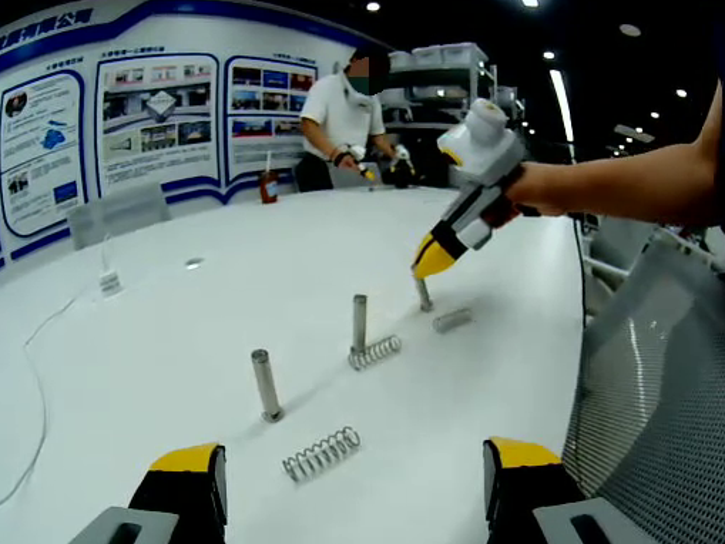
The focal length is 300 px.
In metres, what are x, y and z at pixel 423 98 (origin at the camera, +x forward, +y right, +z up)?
(3.085, 0.730, 2.046)

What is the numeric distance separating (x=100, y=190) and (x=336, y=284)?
6.622 feet

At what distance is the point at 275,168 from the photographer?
97.40 inches

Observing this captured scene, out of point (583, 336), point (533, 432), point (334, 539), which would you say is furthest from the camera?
point (583, 336)

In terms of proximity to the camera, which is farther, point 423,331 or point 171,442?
point 423,331

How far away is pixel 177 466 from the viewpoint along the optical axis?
0.237 ft

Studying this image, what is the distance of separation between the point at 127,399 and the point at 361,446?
207 millimetres

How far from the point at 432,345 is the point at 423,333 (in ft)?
0.068

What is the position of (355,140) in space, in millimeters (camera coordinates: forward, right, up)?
(1474, -30, 691)

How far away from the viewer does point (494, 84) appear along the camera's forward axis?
2247 mm

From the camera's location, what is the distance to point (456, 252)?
300 millimetres

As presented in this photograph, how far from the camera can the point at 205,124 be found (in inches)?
72.86

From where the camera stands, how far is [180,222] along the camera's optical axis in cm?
84.6

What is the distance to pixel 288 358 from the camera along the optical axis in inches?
10.42

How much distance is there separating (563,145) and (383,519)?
520.2 cm

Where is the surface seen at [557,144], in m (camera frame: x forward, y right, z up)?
(3.711, 3.046, 2.080)

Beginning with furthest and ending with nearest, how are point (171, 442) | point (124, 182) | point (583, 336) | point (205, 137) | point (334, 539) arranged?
1. point (205, 137)
2. point (124, 182)
3. point (583, 336)
4. point (171, 442)
5. point (334, 539)

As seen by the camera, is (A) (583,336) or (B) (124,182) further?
(B) (124,182)

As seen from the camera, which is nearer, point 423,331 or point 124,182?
point 423,331

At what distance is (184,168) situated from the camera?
1.849 m

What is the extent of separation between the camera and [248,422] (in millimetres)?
190

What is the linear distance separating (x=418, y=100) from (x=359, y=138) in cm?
222.5

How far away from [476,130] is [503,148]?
3.1 centimetres
